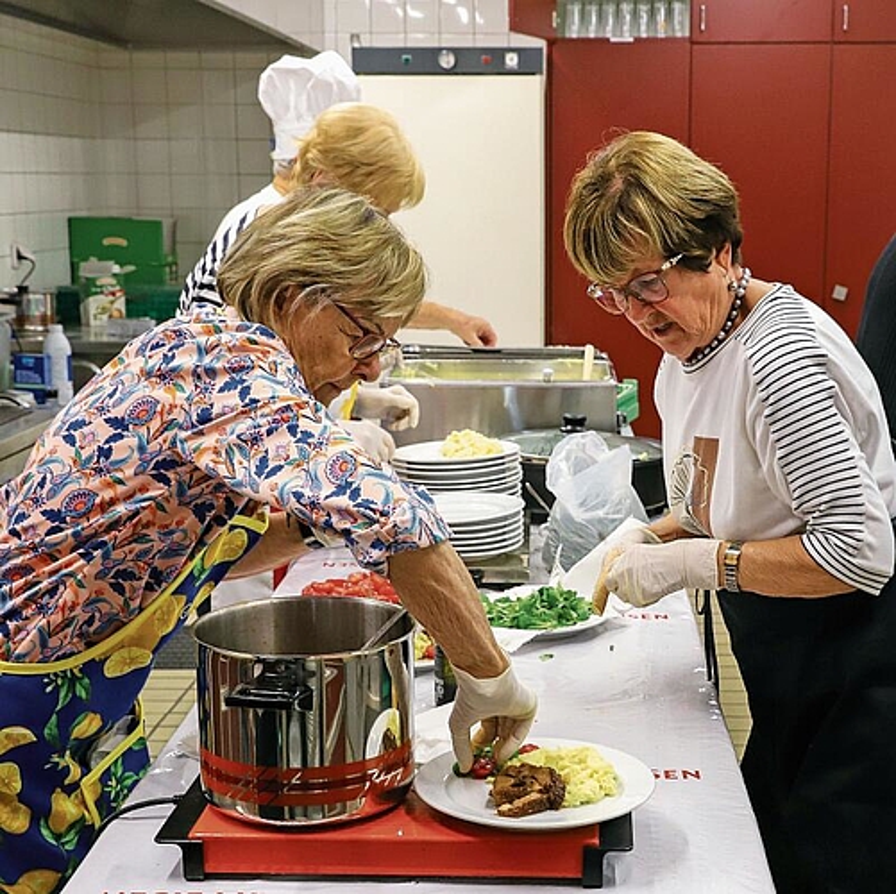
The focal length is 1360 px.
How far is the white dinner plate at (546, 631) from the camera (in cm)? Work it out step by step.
Edge pixels: (487, 595), (621, 609)
Real span ~ 22.0 cm
Span in the image = sqrt((621 - 487)**2 + (609 - 595)**2) = 135 px
Distance from the camera = focal length * real span / span in the image = 1360 * 22.0 / 135 = 221.6 cm
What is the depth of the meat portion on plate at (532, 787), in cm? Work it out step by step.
Edge pixels: (489, 790), (565, 790)
Real span ~ 8.2 cm
Span in the image = 565 - 489 = 76 px
Distance from the camera = focal length * real span / span in the image = 1360 * 8.2 / 76 = 146.7 cm
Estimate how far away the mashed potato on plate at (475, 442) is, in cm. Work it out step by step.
Edge pixels: (441, 444), (503, 444)
Real span ~ 13.8 cm
Span in the image = 503 - 441 = 62 px
Distance from the camera = focal length * real span / span in the image = 1360 * 13.8 / 62 = 302.7 cm
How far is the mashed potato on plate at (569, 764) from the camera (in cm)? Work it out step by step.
Edge pixels: (514, 759), (618, 790)
Real span ~ 12.3 cm
Span in the image = sqrt((618 - 514)**2 + (790 - 759)**2) = 109 px
Distance from the camera = focal length * real span / span in the image = 1360 * 12.3 / 109 = 153.5 cm
